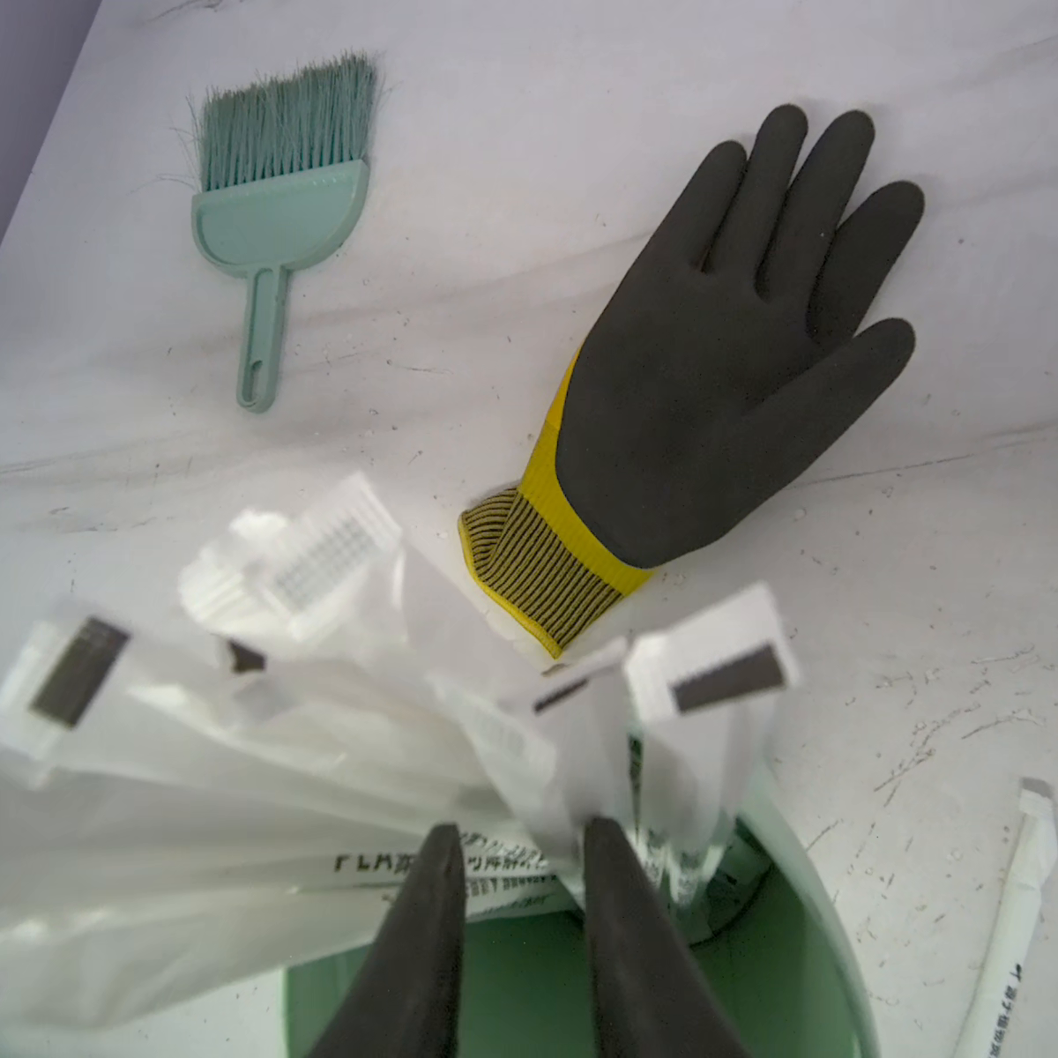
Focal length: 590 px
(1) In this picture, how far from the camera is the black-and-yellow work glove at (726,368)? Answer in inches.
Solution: 9.6 in
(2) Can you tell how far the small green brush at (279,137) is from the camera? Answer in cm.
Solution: 35.2 cm
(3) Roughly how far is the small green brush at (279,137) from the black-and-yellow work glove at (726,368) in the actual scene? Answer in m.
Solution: 0.295 m
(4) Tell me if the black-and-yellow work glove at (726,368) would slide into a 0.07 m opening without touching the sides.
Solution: nope
